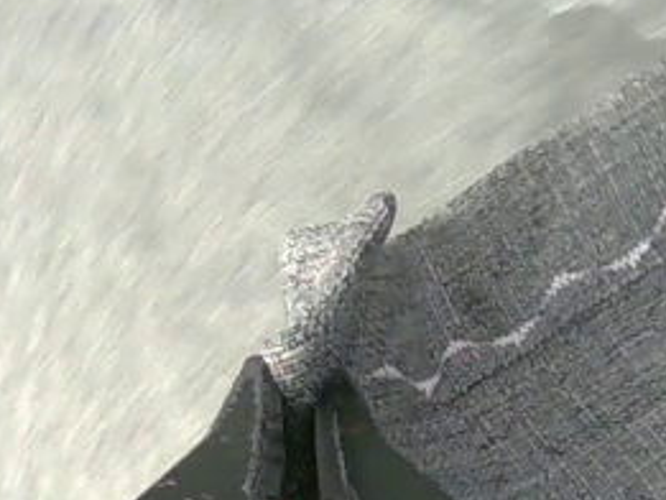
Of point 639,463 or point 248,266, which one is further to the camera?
point 248,266

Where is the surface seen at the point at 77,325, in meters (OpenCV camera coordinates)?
(-0.089, 0.026, 0.346)

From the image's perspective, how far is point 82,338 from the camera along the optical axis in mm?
344

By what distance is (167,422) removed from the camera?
1.042ft

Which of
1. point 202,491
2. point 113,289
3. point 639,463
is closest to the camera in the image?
point 202,491

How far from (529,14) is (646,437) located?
4.56 inches

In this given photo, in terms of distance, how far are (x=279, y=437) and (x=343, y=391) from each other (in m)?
0.013

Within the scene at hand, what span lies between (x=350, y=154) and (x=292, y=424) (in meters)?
0.145

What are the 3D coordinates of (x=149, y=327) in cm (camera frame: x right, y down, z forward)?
(-5.9, 2.5, 32.1)

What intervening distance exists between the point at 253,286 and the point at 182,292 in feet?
0.101

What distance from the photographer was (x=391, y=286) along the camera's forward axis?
0.140 meters

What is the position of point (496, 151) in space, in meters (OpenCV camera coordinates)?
(0.038, -0.023, 0.235)

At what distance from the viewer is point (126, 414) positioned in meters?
0.330

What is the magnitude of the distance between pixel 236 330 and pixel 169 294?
0.101 feet

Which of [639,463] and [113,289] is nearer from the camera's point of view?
[639,463]

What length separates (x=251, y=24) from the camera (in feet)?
0.934

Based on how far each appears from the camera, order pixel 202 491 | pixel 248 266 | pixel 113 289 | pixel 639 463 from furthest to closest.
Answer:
pixel 113 289 → pixel 248 266 → pixel 639 463 → pixel 202 491

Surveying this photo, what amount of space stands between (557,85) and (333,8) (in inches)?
2.77

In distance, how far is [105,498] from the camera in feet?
1.115

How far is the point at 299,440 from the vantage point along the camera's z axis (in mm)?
127

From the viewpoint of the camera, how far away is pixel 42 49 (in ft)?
1.143

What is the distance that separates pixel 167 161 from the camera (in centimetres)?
31.2
